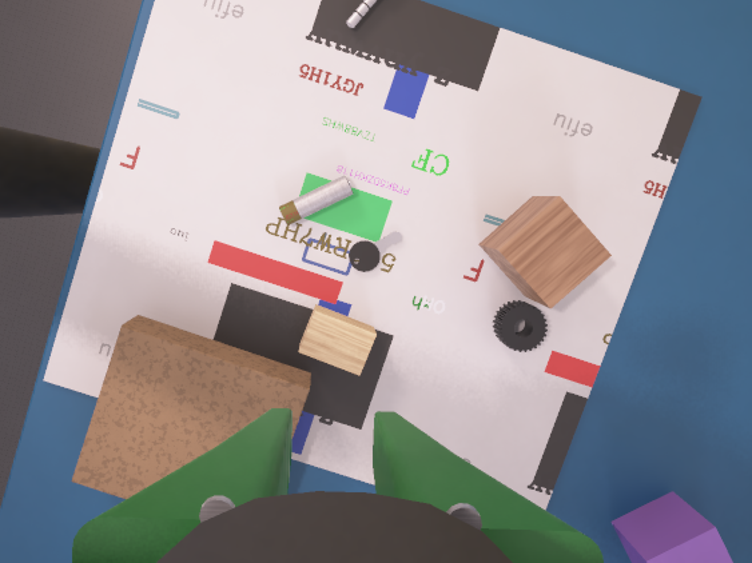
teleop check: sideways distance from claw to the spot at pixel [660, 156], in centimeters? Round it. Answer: Right: 23 cm
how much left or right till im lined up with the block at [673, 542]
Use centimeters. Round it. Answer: Right: 23 cm
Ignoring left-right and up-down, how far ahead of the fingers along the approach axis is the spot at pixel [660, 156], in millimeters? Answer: Roughly 283 mm
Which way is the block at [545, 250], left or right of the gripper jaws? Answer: Right
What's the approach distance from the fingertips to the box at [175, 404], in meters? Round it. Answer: Roughly 0.24 m
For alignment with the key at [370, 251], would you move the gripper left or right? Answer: Right
